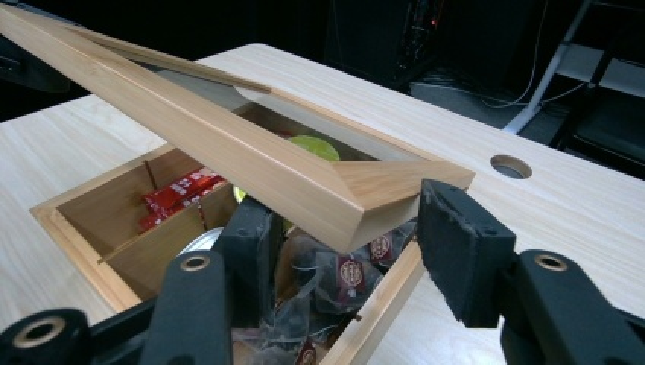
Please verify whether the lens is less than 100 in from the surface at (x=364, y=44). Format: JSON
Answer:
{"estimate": true}
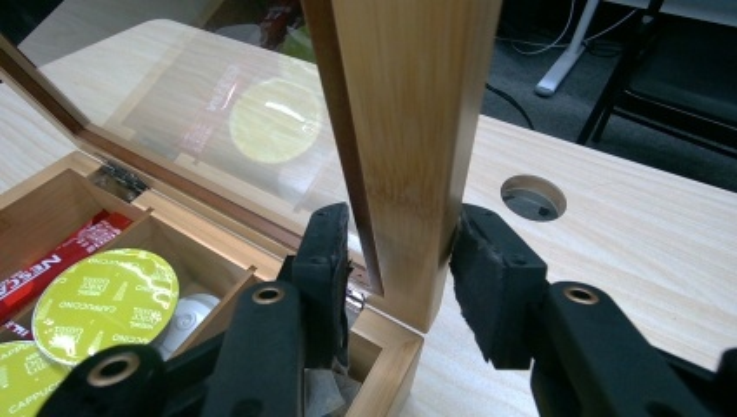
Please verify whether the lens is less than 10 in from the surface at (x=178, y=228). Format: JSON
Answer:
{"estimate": true}
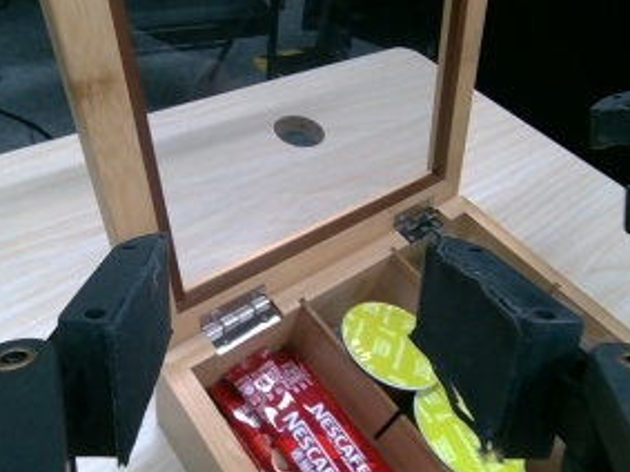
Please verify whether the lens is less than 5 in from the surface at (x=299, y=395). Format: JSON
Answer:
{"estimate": false}
